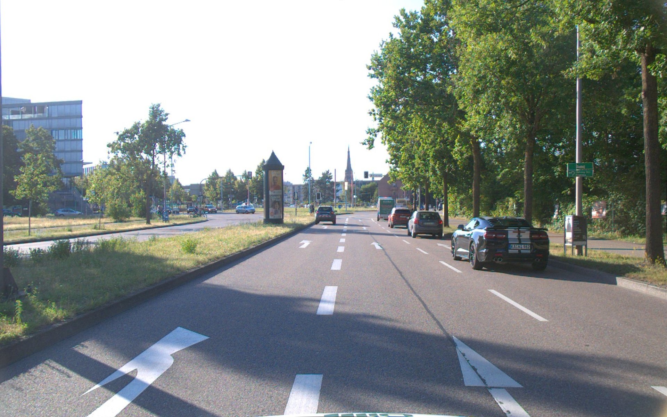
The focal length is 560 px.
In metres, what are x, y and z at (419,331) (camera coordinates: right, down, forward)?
(1.02, 1.53, 7.12)

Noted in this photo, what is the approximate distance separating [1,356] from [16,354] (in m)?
0.22

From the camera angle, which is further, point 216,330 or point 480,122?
point 480,122

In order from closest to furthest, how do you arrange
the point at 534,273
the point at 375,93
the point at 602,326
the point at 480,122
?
the point at 602,326
the point at 534,273
the point at 480,122
the point at 375,93

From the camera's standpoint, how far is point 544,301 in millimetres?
9533

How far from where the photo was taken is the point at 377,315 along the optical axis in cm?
819

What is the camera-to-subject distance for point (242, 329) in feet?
23.5

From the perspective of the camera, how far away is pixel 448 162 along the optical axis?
39678 millimetres

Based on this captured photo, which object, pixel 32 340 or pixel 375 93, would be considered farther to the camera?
pixel 375 93

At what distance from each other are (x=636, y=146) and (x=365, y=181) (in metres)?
51.3

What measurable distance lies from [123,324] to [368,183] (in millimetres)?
71066

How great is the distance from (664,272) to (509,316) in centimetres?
588

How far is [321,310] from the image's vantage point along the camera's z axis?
28.0ft

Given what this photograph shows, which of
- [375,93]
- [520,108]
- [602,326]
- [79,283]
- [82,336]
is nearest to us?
[82,336]

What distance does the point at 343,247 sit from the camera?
21.7 m

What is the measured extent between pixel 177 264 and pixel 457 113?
20296mm

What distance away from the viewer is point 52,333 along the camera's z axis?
20.3ft

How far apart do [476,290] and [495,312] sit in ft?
7.55

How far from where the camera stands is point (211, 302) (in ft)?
30.4

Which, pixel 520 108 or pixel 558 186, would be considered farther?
pixel 558 186

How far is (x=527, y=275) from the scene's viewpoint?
13.2 metres

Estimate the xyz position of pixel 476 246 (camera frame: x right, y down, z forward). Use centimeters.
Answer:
(356, 102, 1450)

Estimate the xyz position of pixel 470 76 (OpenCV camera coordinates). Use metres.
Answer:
(5.09, -4.74, 21.64)
